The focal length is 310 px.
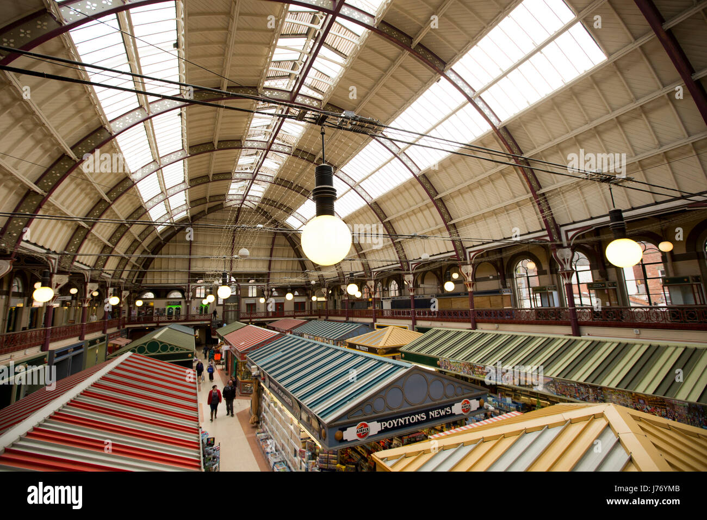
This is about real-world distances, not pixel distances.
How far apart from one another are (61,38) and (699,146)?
19348 mm

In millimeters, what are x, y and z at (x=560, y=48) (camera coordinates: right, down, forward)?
(7264, -7397, 10945)

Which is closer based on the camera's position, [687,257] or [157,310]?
[687,257]

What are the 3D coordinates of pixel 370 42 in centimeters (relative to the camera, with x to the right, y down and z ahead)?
(71, -902, 1298)

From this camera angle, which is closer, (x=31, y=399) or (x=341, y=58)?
(x=31, y=399)

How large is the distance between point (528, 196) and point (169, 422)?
1608cm

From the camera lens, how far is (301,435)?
7539 millimetres

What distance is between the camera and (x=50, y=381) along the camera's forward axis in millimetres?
13945

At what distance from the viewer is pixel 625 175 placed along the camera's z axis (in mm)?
12133

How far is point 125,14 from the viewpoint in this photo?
8859 mm

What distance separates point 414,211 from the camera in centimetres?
2177

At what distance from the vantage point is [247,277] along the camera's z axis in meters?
38.8

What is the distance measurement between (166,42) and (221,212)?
1012 inches

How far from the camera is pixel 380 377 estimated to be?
6.00m

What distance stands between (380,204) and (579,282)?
13.2m

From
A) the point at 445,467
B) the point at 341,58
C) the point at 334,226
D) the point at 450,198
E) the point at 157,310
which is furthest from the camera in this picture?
the point at 157,310

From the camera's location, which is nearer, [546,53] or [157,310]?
[546,53]

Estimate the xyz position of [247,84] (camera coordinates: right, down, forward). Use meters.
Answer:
(-4.86, -8.05, 14.30)

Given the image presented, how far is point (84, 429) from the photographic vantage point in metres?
3.85

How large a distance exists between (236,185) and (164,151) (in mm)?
9904

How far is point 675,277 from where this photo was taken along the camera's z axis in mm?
13117

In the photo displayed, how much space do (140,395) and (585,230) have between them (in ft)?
54.7

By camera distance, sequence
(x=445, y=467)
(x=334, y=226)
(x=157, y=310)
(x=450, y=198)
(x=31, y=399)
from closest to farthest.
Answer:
1. (x=334, y=226)
2. (x=445, y=467)
3. (x=31, y=399)
4. (x=450, y=198)
5. (x=157, y=310)
